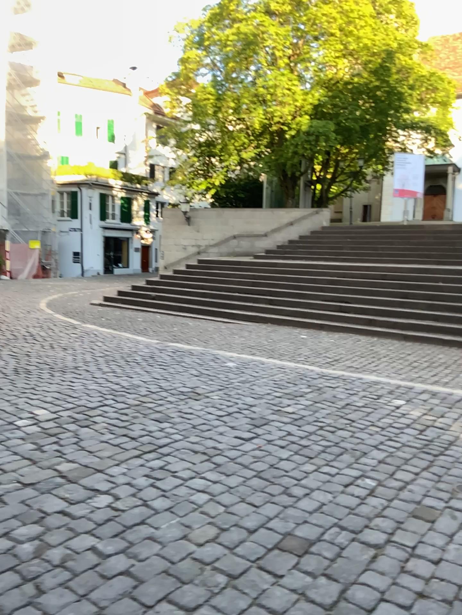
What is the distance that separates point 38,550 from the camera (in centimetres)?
218

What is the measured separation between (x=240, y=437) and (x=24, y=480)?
1.52 m

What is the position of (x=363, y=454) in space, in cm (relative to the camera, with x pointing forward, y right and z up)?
(351, 91, -105)

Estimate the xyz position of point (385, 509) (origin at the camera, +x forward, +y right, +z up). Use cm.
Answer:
(269, 82, -110)

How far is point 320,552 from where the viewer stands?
225 centimetres

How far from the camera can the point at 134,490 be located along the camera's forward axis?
2807 mm

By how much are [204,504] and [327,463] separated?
3.27 ft

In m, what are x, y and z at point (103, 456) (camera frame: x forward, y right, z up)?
(3.28, -0.81, -1.00)

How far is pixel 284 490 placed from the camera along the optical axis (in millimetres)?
2875

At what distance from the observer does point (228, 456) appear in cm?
336

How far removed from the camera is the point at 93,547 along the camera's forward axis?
2.21 m

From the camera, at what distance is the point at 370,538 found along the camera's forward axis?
2385 millimetres

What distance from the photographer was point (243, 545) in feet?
7.50

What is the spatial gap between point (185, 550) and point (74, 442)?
1.58 metres

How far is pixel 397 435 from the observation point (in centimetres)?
397
